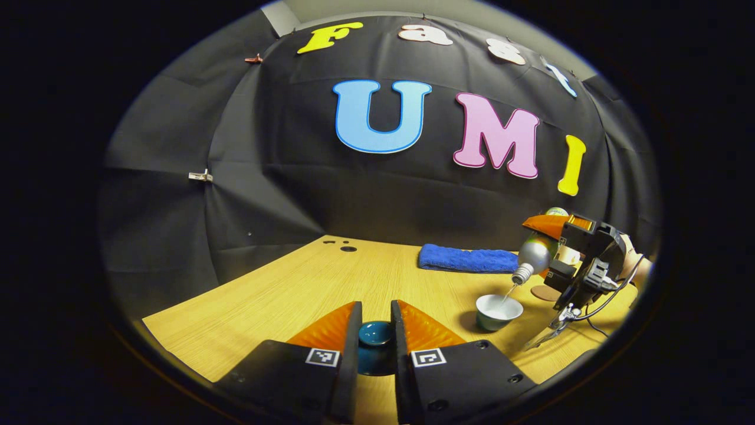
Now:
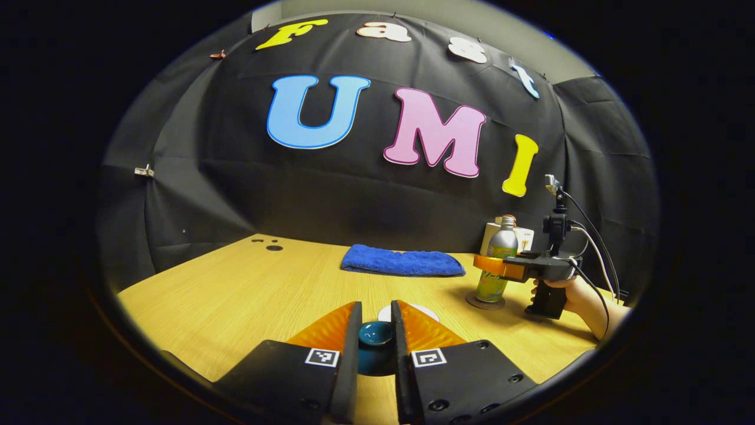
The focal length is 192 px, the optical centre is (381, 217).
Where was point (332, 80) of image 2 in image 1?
[395, 85]
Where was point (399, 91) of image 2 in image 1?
[459, 96]
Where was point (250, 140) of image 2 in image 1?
[318, 145]
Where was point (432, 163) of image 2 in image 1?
[496, 165]
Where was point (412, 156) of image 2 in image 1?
[478, 159]
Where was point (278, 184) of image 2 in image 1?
[351, 187]
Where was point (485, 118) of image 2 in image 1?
[538, 121]
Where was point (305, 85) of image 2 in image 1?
[368, 90]
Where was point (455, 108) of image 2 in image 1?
[511, 111]
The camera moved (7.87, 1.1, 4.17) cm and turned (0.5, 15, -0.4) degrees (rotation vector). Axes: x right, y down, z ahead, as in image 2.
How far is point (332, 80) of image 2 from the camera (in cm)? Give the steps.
Same point in image 1: (395, 85)
Lens distortion: too large to triangulate
Estimated depth ≈ 48.5 cm
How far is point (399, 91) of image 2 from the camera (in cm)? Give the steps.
Same point in image 1: (459, 96)
Lens distortion: too large to triangulate
Estimated depth ≈ 53.9 cm
